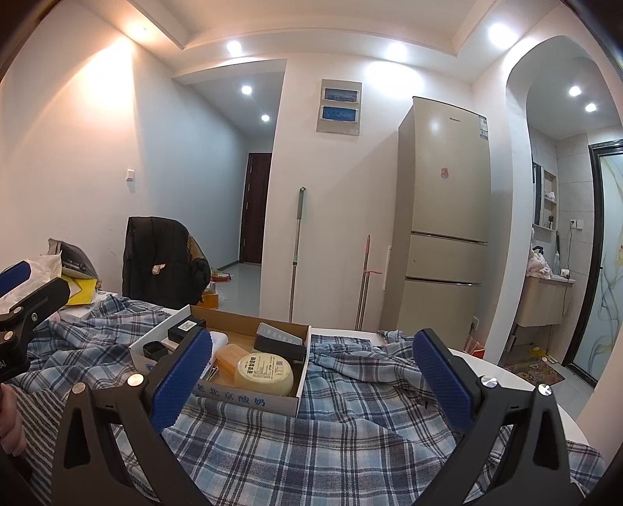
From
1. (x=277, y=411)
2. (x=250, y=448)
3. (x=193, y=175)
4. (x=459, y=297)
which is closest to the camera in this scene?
(x=250, y=448)

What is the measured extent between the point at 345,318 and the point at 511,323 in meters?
1.31

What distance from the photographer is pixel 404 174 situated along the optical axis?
138.3 cm

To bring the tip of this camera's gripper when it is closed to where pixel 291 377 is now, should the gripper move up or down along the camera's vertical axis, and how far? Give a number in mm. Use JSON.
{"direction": "down", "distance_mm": 103}

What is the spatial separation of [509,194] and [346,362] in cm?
162.4

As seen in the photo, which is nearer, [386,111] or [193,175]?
[386,111]

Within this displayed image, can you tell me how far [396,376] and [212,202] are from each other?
345.9 cm

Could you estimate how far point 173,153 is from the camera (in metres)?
2.11

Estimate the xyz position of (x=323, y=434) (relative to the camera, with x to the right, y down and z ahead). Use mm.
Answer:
(14, 186, 206)

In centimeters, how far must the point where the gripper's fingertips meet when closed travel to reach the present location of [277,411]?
17.2

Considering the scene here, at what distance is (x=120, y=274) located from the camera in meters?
1.60

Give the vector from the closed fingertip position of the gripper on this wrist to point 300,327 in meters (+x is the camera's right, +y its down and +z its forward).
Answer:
(-0.019, 0.079, 0.271)

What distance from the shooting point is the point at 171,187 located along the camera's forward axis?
2208 millimetres

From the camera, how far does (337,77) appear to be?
152.0 cm

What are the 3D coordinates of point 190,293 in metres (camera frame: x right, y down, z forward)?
(-0.788, 0.222, 1.429)

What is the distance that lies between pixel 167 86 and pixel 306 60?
1.43 m

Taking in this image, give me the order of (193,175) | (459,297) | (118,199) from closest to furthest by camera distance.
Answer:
(459,297), (118,199), (193,175)

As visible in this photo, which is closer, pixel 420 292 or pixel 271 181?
pixel 420 292

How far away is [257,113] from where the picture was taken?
2.92 metres

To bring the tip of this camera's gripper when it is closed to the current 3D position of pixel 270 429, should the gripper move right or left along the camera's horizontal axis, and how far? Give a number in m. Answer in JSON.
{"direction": "left", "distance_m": 0.044}

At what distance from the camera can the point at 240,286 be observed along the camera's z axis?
10.178 feet

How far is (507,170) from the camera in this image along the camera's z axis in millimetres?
1148

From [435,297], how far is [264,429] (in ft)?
4.14

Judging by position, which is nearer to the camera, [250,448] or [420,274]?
[250,448]

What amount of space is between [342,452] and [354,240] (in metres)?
1.57

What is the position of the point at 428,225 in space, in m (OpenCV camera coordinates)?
(0.631, -0.183, 1.168)

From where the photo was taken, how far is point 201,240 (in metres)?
3.06
